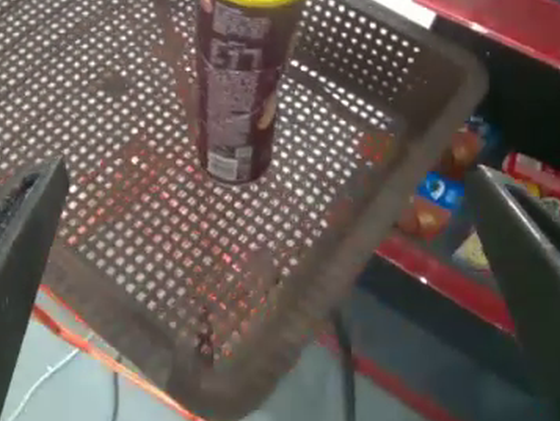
**Is the camera more than 0.22 m away from point (556, 349)? True or false?**
false

**Who's farther from the camera here, point (212, 57) or point (77, 46)?**
point (77, 46)

**What depth would a depth sensor at the camera report for point (392, 71)? Answer in meters. A rough figure will do.**
0.48 m

